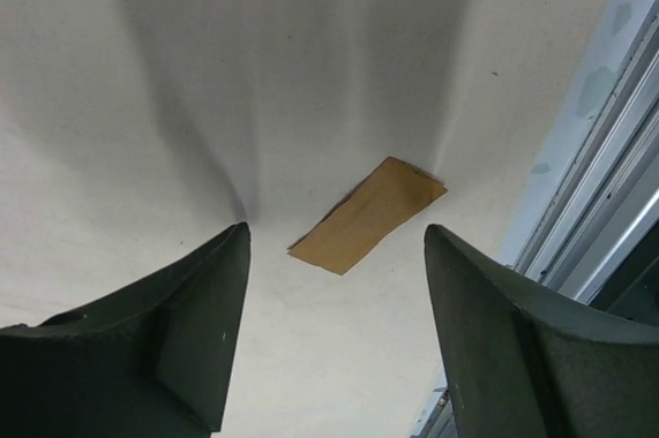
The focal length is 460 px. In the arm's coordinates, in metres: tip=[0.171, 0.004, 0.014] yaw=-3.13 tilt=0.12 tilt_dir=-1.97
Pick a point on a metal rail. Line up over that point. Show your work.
Metal rail: at (621, 164)
Spot straight below the gripper: (336, 220)
Error right in the picture ≈ 0.101 m
Error up in the picture ≈ 0.013 m
Picture right, in the arm's axes = (cos(yaw), sin(yaw)) = (cos(-3.13), sin(-3.13)) = (-1.000, -0.012)
Picture up, in the arm's axes = (-sin(yaw), cos(yaw)) = (0.012, -1.000)
Move = error right * picture right + error up * picture up = 0.101 * (-1.000, -0.012) + 0.013 * (0.012, -1.000) = (-0.101, -0.014) m
Target = tip + move = (0.171, 0.004) + (-0.101, -0.014) = (0.070, -0.010) m
Length of the move = sqrt((-0.101)^2 + (-0.014)^2) = 0.102 m
Lined up before the move (within 0.02 m)? 0.102 >= 0.02, so no
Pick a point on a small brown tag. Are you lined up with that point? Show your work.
Small brown tag: at (367, 213)
Spot straight below the gripper: (336, 220)
Error right in the picture ≈ 0.011 m
Error up in the picture ≈ 0.003 m
Picture right, in the arm's axes = (cos(yaw), sin(yaw)) = (cos(-3.13), sin(-3.13)) = (-1.000, -0.012)
Picture up, in the arm's axes = (-sin(yaw), cos(yaw)) = (0.012, -1.000)
Move = error right * picture right + error up * picture up = 0.011 * (-1.000, -0.012) + 0.003 * (0.012, -1.000) = (-0.011, -0.003) m
Target = tip + move = (0.171, 0.004) + (-0.011, -0.003) = (0.160, 0.001) m
Length of the move = sqrt((-0.011)^2 + (-0.003)^2) = 0.011 m
Lined up (within 0.02 m)? 0.011 < 0.02, so yes
